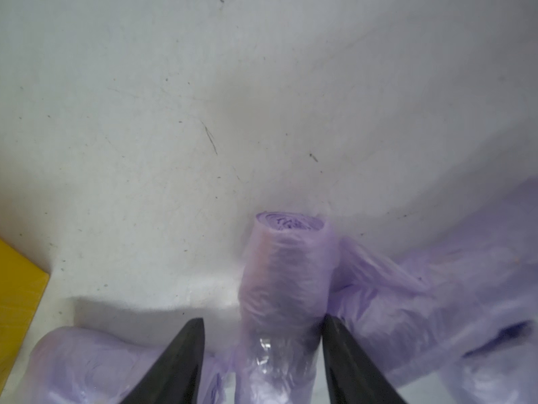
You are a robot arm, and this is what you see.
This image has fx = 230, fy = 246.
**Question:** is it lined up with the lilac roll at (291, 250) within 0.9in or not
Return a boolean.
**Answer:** false

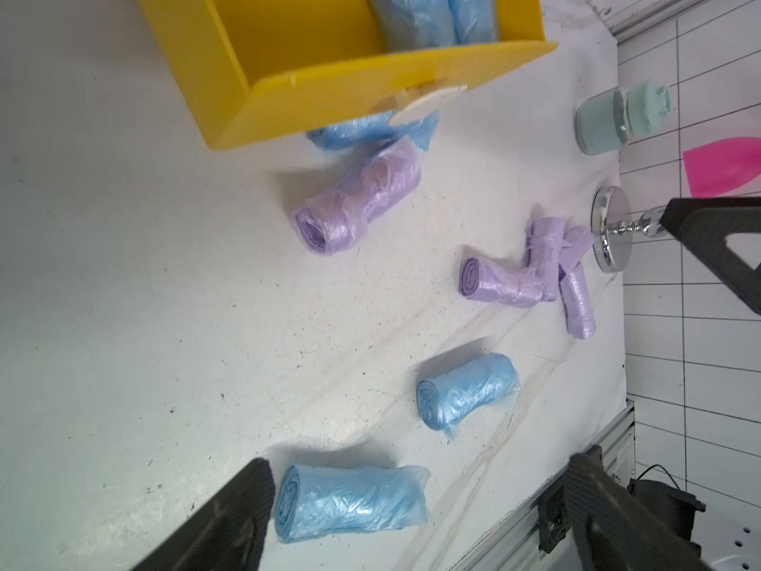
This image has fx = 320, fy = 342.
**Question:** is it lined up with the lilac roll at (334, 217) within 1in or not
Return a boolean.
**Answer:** false

